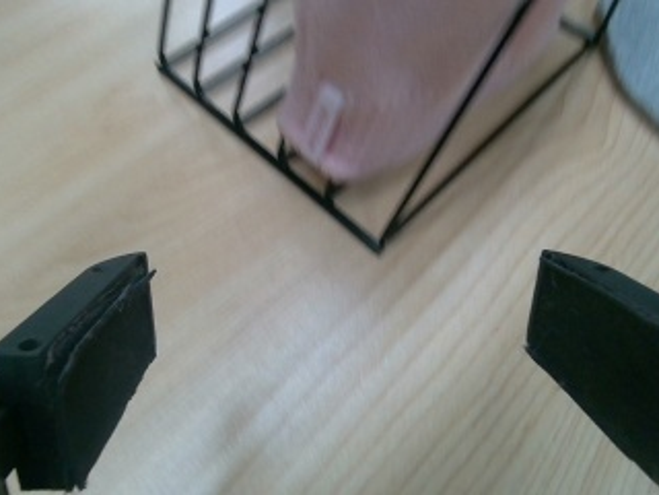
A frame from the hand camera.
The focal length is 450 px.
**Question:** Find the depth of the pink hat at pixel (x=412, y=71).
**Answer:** 15.3 cm

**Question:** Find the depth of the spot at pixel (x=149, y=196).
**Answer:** 20.1 cm

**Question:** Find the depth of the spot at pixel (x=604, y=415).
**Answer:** 8.2 cm

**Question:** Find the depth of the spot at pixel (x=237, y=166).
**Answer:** 21.1 cm

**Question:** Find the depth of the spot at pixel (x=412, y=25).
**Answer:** 13.8 cm

